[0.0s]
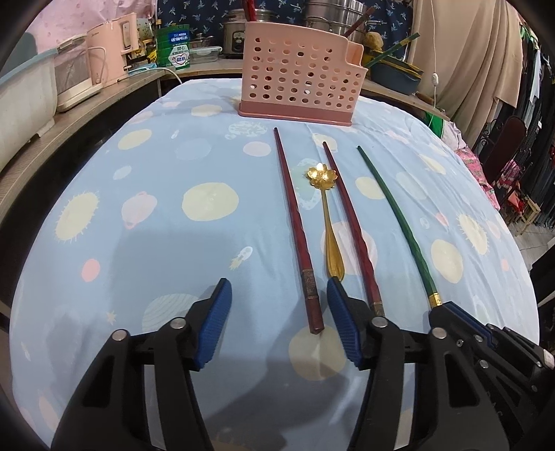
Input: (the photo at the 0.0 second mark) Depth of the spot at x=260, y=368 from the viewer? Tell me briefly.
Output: 9.5 cm or so.
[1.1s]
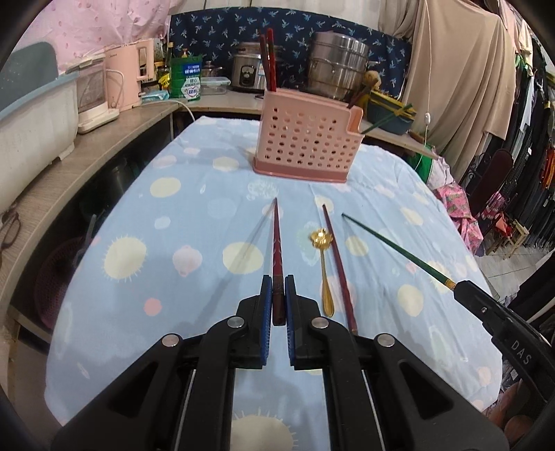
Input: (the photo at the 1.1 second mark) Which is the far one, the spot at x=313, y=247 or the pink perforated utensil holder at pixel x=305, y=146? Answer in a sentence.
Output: I'd go with the pink perforated utensil holder at pixel x=305, y=146.
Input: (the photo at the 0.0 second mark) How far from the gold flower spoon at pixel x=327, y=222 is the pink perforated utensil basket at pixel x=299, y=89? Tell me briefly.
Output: ~20.8 cm
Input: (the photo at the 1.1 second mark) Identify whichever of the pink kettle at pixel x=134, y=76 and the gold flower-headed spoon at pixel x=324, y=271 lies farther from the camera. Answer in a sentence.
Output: The pink kettle, it's more distant.
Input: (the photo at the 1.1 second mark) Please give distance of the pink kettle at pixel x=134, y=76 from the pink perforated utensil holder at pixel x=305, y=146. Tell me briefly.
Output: Roughly 63.5 cm in a straight line.
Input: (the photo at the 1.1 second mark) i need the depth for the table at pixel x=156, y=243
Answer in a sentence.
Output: It's roughly 22.7 cm from the lens.
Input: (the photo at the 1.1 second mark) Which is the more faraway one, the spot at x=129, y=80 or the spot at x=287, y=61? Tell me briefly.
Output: The spot at x=287, y=61, I'd say.
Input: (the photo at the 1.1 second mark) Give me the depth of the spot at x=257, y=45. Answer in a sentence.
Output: It's roughly 68.8 cm from the lens.
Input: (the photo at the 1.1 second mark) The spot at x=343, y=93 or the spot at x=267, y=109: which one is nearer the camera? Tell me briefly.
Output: the spot at x=267, y=109
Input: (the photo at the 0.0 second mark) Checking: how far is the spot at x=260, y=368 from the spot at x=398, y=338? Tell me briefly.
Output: Approximately 7.2 cm.
